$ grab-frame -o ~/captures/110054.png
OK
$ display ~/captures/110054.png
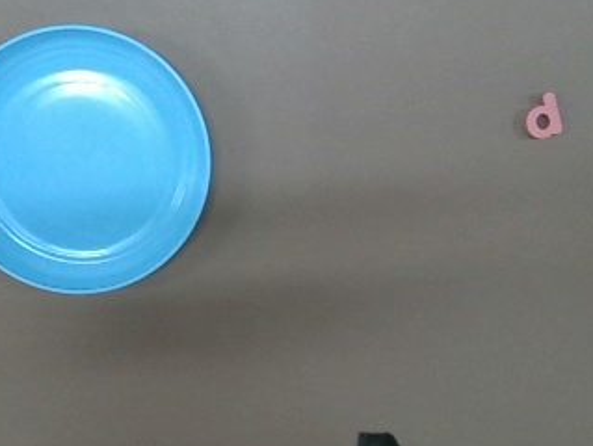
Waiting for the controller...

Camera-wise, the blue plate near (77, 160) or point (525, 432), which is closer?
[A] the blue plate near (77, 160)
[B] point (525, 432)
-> [A] the blue plate near (77, 160)
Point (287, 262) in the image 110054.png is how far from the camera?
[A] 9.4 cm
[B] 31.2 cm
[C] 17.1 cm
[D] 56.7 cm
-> [D] 56.7 cm
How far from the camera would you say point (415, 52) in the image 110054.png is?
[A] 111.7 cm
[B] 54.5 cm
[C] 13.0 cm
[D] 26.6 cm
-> [B] 54.5 cm
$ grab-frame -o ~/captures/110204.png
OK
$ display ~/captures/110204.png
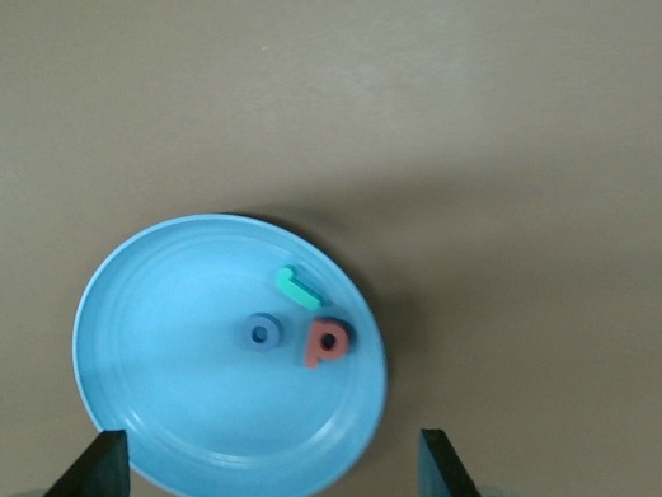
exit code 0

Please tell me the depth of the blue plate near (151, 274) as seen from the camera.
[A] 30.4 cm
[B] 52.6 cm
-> [A] 30.4 cm
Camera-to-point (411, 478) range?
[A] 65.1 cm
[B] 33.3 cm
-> [B] 33.3 cm
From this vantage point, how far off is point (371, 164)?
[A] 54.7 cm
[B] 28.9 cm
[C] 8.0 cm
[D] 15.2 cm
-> [B] 28.9 cm
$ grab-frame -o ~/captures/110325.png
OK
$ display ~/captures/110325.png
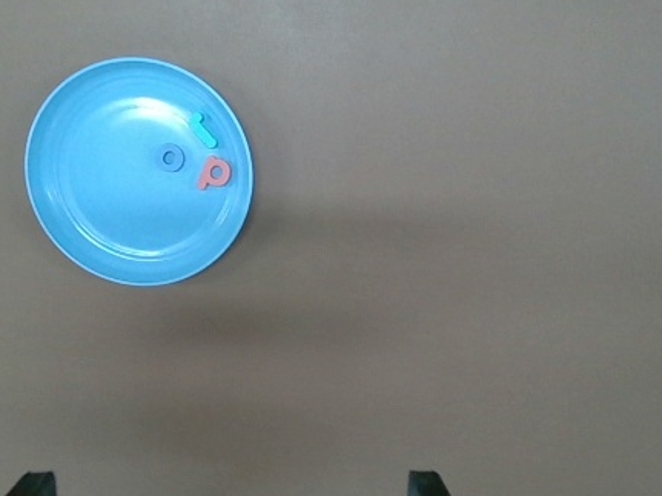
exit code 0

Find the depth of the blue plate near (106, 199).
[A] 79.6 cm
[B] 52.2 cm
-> [B] 52.2 cm
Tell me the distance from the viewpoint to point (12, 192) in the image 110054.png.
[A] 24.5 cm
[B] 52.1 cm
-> [B] 52.1 cm
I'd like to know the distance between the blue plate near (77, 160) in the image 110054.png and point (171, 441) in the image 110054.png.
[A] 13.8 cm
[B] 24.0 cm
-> [B] 24.0 cm
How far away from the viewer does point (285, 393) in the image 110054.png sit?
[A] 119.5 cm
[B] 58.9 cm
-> [B] 58.9 cm
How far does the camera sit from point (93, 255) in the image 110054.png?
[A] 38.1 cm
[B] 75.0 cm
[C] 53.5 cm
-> [C] 53.5 cm
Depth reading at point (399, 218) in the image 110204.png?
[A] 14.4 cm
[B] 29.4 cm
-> [B] 29.4 cm
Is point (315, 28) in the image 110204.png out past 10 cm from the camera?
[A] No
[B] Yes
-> [B] Yes
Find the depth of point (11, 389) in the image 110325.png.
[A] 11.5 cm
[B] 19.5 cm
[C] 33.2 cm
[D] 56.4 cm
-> [D] 56.4 cm
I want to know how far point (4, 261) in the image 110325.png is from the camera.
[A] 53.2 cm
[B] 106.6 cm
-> [A] 53.2 cm
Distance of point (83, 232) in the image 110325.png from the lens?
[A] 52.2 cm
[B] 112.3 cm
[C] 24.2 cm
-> [A] 52.2 cm
